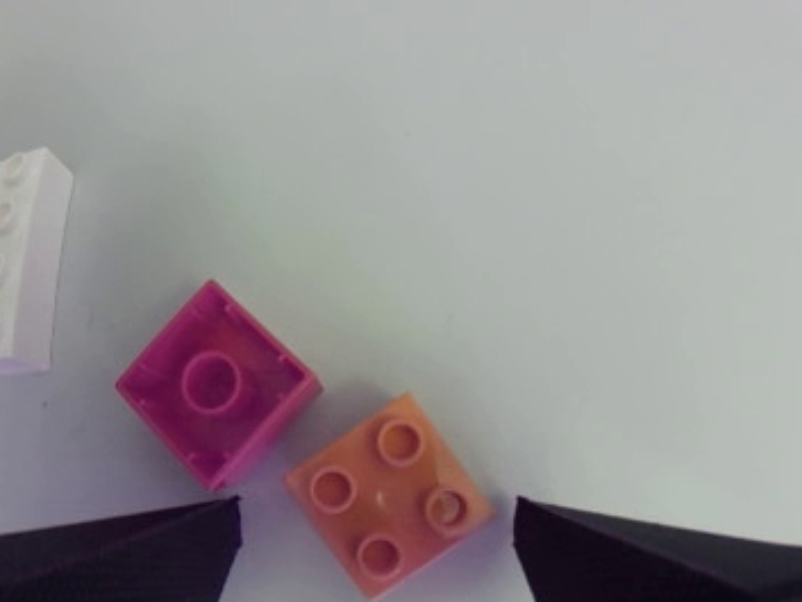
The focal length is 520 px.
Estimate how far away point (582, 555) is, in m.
0.082
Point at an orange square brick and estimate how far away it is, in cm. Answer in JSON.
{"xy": [387, 489], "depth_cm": 10.0}
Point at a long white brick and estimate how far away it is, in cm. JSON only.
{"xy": [3, 264], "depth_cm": 10.5}
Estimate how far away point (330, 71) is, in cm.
13.8
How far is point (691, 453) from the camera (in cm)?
12.0
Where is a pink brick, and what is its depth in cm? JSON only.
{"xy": [216, 385], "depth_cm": 10.6}
